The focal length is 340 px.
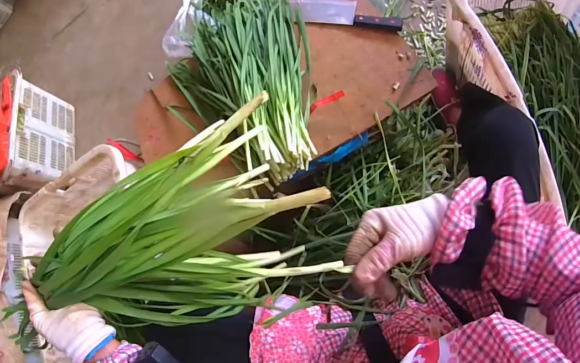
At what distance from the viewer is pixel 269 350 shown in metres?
0.449

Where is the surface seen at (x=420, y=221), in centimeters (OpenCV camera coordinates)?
(13.0, 3.8, 31.7)

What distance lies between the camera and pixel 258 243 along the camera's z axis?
2.936 ft

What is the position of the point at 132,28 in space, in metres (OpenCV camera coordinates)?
(-0.652, -0.676, 1.257)

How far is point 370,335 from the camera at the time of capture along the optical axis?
0.439 metres

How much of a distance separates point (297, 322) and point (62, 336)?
353 millimetres

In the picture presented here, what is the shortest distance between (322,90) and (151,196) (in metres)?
0.467

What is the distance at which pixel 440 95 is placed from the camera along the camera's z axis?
804mm

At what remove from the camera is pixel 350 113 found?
60.3cm

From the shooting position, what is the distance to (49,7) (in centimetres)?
166.0

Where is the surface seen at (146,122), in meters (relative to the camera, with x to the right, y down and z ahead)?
(-0.334, -0.140, 0.744)

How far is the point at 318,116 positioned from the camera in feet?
2.029

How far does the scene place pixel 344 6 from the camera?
0.642m

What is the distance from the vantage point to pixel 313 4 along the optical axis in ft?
2.230
